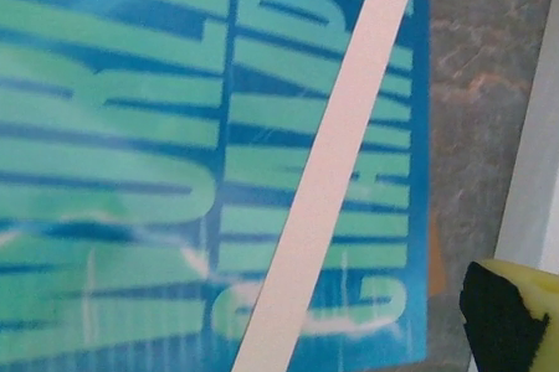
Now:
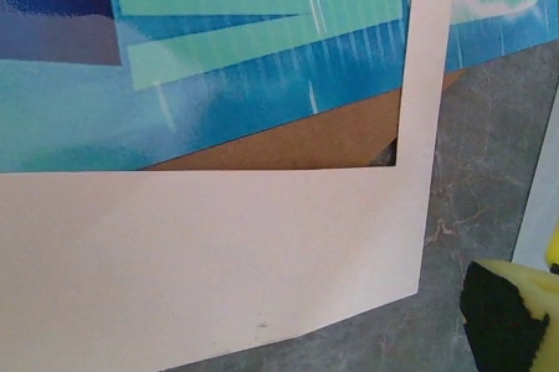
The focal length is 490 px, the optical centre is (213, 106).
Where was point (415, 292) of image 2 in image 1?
out of view
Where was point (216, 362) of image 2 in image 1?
out of view
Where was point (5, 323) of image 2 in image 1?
out of view
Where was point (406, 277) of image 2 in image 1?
out of view
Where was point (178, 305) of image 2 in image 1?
out of view
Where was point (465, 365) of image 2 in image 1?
out of view
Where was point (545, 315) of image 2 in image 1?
on the gripper
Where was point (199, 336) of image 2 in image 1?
out of view
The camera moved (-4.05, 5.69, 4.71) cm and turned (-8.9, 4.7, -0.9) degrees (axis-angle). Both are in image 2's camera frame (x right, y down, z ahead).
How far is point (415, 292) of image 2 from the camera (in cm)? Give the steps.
Match in image 1: out of view, so can't triangulate
Depth ≈ 18.6 cm
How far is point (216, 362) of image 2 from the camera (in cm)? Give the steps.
Match in image 1: out of view, so can't triangulate
Depth ≈ 13.3 cm
